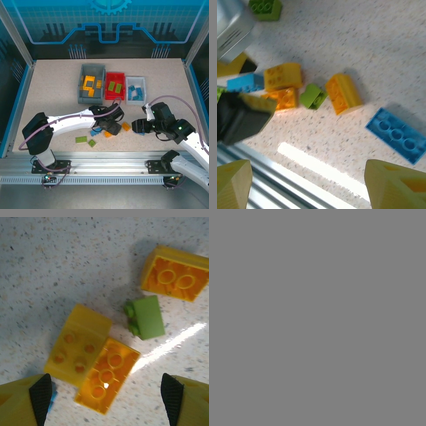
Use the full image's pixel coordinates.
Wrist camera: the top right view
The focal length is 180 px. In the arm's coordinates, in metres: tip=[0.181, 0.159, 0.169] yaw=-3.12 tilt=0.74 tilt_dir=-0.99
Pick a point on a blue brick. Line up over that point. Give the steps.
Blue brick: at (399, 135)
Spot straight below the gripper: (359, 144)
Error right in the picture ≈ 0.047 m
Error up in the picture ≈ 0.013 m
Picture right, in the arm's axes = (cos(yaw), sin(yaw)) = (cos(-3.12), sin(-3.12)) = (-1.000, -0.022)
Picture up, in the arm's axes = (-sin(yaw), cos(yaw)) = (0.022, -1.000)
Move = error right × picture right + error up × picture up = 0.047 × (-1.000, -0.022) + 0.013 × (0.022, -1.000) = (-0.047, -0.014) m
New position = tip + move = (0.181, 0.159) + (-0.047, -0.014) = (0.134, 0.145) m
Distance to move = √((-0.047)² + (-0.014)²) = 0.049 m
Lined up before moving (within 0.02 m)? 0.049 ≥ 0.02, so no
